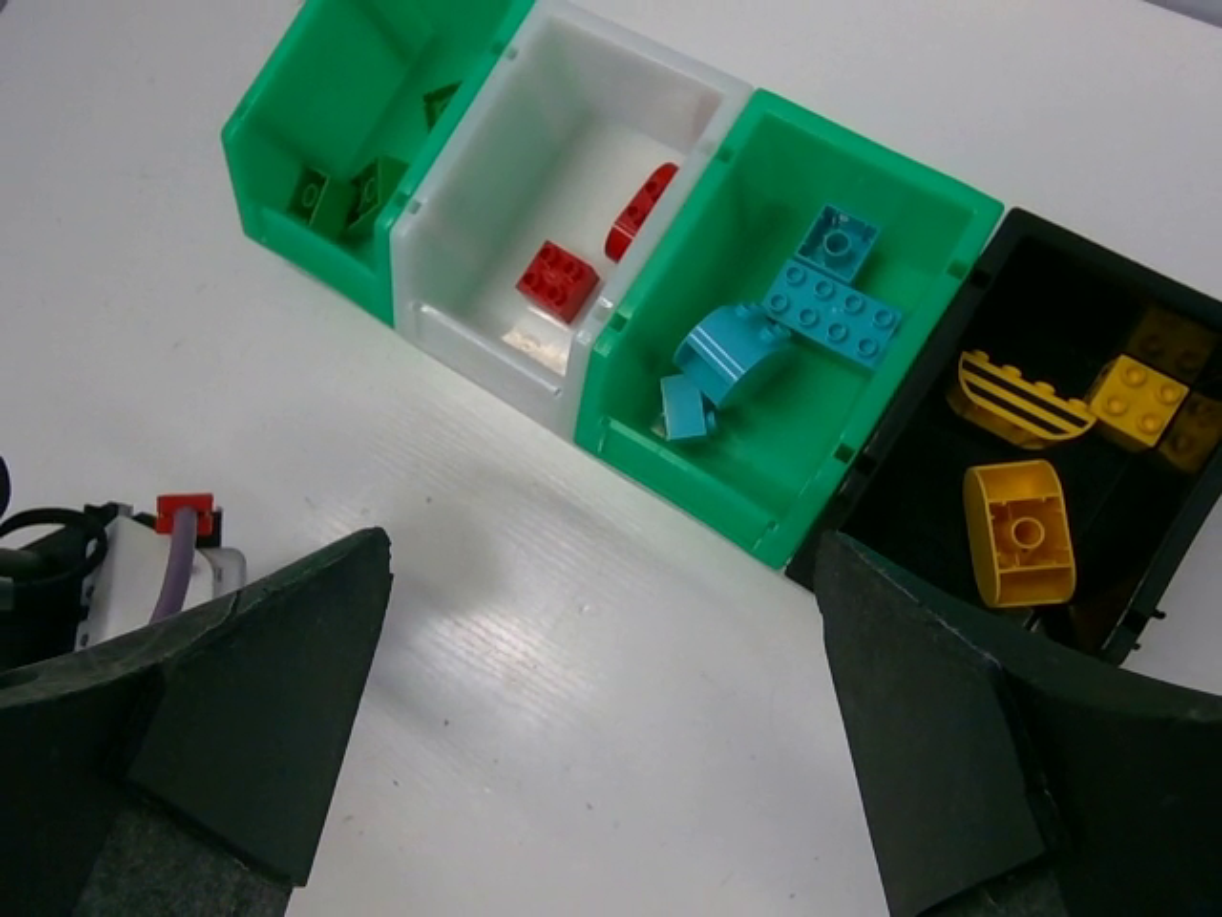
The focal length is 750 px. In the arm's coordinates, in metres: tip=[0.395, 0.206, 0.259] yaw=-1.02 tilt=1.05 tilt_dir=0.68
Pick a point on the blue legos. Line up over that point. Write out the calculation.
Blue legos: at (837, 316)
Going straight down, the gripper lands at: (722, 568)
Error right in the picture ~ 0.061 m
Error up in the picture ~ 0.122 m
Picture right, in the arm's axes = (cos(yaw), sin(yaw)) = (cos(-1.02), sin(-1.02)) = (0.523, -0.852)
Picture up, in the arm's axes = (-sin(yaw), cos(yaw)) = (0.852, 0.523)
Move = error right * picture right + error up * picture up = 0.061 * (0.523, -0.852) + 0.122 * (0.852, 0.523) = (0.136, 0.012) m
Goal = tip + move = (0.395, 0.206) + (0.136, 0.012) = (0.531, 0.218) m
Distance to move = sqrt(0.136**2 + 0.012**2) = 0.137 m
Already lined up (within 0.02 m)? 0.137 >= 0.02, so no
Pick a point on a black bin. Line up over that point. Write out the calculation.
Black bin: at (896, 440)
Going straight down, the gripper lands at: (722, 568)
Error right in the picture ~ 0.078 m
Error up in the picture ~ 0.049 m
Picture right, in the arm's axes = (cos(yaw), sin(yaw)) = (cos(-1.02), sin(-1.02)) = (0.523, -0.852)
Picture up, in the arm's axes = (-sin(yaw), cos(yaw)) = (0.852, 0.523)
Move = error right * picture right + error up * picture up = 0.078 * (0.523, -0.852) + 0.049 * (0.852, 0.523) = (0.083, -0.041) m
Goal = tip + move = (0.395, 0.206) + (0.083, -0.041) = (0.478, 0.165) m
Distance to move = sqrt(0.083**2 + (-0.041)**2) = 0.093 m
Already lined up (within 0.02 m)? 0.093 >= 0.02, so no
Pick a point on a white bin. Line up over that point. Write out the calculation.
White bin: at (493, 352)
Going straight down, the gripper lands at: (722, 568)
Error right in the picture ~ -0.108 m
Error up in the picture ~ 0.106 m
Picture right, in the arm's axes = (cos(yaw), sin(yaw)) = (cos(-1.02), sin(-1.02)) = (0.523, -0.852)
Picture up, in the arm's axes = (-sin(yaw), cos(yaw)) = (0.852, 0.523)
Move = error right * picture right + error up * picture up = -0.108 * (0.523, -0.852) + 0.106 * (0.852, 0.523) = (0.034, 0.147) m
Goal = tip + move = (0.395, 0.206) + (0.034, 0.147) = (0.429, 0.353) m
Distance to move = sqrt(0.034**2 + 0.147**2) = 0.151 m
Already lined up (within 0.02 m)? 0.151 >= 0.02, so no
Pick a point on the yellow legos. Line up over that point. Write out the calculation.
Yellow legos: at (1020, 532)
Going straight down, the gripper lands at: (722, 568)
Error right in the picture ~ 0.135 m
Error up in the picture ~ 0.015 m
Picture right, in the arm's axes = (cos(yaw), sin(yaw)) = (cos(-1.02), sin(-1.02)) = (0.523, -0.852)
Picture up, in the arm's axes = (-sin(yaw), cos(yaw)) = (0.852, 0.523)
Move = error right * picture right + error up * picture up = 0.135 * (0.523, -0.852) + 0.015 * (0.852, 0.523) = (0.083, -0.107) m
Goal = tip + move = (0.395, 0.206) + (0.083, -0.107) = (0.478, 0.099) m
Distance to move = sqrt(0.083**2 + (-0.107)**2) = 0.135 m
Already lined up (within 0.02 m)? 0.135 >= 0.02, so no
